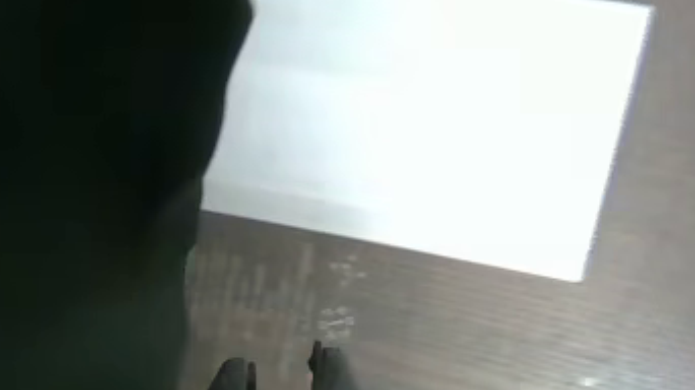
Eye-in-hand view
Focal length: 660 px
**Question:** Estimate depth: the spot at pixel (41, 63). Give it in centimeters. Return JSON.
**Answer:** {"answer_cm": 11.4}

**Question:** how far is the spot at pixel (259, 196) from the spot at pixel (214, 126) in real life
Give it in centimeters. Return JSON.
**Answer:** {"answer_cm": 5.2}

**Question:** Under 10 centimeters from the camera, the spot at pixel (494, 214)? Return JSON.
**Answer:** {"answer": false}

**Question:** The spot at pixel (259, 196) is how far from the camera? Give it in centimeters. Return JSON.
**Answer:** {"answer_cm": 18.0}

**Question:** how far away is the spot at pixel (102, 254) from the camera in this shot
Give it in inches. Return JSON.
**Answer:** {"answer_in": 4.8}

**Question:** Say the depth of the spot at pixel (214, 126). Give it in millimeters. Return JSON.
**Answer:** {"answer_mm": 130}

